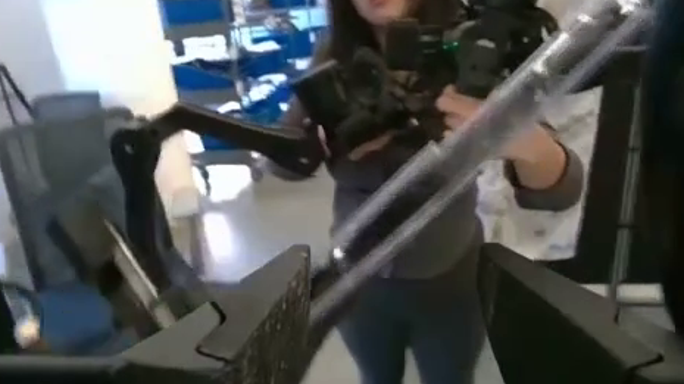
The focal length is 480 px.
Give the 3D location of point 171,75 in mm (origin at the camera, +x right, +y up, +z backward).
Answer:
(-1260, 858, -3479)

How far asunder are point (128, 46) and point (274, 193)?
1.46 m

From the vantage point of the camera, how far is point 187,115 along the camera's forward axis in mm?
564

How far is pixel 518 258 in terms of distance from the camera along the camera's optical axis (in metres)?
0.10

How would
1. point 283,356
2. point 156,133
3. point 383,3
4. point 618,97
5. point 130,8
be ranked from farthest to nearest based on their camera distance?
point 130,8 > point 618,97 > point 383,3 > point 156,133 > point 283,356

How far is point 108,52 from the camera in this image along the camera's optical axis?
123.29 inches

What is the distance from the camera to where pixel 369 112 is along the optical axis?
55.6 cm

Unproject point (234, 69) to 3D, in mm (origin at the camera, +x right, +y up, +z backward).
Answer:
(-827, 940, -3636)

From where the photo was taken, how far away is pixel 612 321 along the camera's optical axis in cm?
6.9

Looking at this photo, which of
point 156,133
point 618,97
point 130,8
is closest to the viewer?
point 156,133

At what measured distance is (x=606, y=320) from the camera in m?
0.07

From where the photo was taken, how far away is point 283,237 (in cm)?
302.5

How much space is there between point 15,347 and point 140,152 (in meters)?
0.26

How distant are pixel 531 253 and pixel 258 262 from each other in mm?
1476

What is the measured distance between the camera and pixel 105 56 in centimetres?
312.2

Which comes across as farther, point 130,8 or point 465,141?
point 130,8

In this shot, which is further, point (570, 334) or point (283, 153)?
point (283, 153)

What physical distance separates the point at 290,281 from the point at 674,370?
56 mm

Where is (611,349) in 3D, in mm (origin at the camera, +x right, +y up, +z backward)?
(34, -20, -61)

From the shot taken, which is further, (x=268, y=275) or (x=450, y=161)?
(x=450, y=161)

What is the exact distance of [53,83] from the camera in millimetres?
2992

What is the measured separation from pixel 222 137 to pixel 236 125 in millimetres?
22

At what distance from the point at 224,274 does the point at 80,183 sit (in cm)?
105.4
